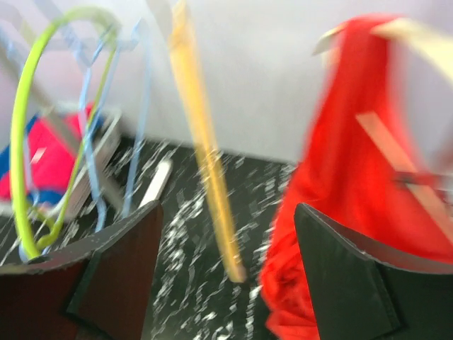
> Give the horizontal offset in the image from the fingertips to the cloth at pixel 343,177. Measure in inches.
6.6 to the right
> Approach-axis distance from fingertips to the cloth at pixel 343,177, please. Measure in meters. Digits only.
0.170
